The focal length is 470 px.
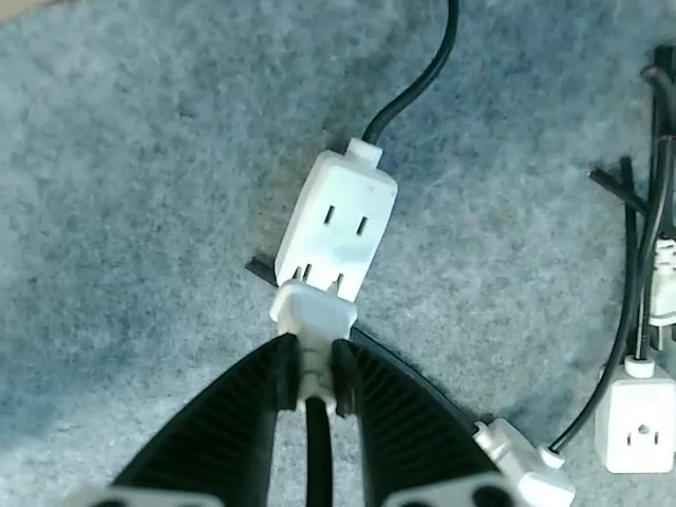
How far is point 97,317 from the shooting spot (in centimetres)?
17.5

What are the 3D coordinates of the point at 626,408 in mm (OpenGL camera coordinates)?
(128, -72, -223)

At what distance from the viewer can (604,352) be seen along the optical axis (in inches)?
9.32

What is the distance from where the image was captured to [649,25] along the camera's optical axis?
0.18m

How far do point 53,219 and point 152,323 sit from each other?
0.05m

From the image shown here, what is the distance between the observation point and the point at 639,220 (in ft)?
0.69

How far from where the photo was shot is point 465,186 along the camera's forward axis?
18.9cm

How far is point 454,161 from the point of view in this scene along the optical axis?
0.604 ft

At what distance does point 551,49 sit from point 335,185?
9.7 centimetres

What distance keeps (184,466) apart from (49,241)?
0.383 feet

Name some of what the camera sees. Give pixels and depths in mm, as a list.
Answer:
- white two-prong plug [313,313]: 138 mm
- grey worktop [126,189]: 162 mm
- white outlet socket [336,224]: 162 mm

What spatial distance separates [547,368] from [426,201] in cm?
11.1

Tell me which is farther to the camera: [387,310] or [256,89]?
[387,310]

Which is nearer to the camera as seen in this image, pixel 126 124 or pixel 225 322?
pixel 126 124

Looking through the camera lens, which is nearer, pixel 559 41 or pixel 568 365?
pixel 559 41

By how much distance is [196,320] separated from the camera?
18.5 cm

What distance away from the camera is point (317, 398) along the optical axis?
115 mm

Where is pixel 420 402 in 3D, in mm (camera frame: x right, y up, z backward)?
(14, -31, -100)
